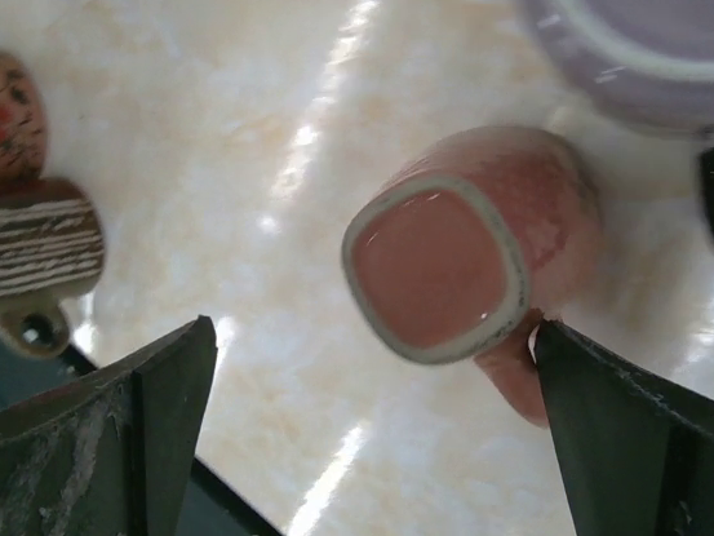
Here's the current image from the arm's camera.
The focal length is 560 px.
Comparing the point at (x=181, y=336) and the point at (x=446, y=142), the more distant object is the point at (x=446, y=142).
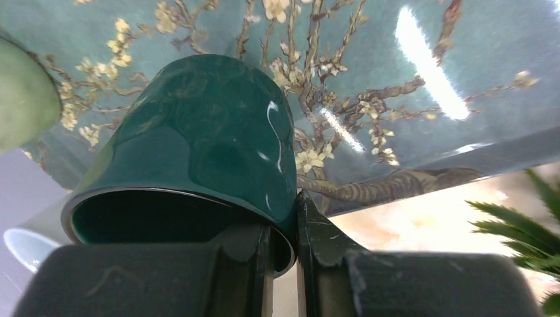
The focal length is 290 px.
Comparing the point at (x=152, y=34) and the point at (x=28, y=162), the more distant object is the point at (x=28, y=162).
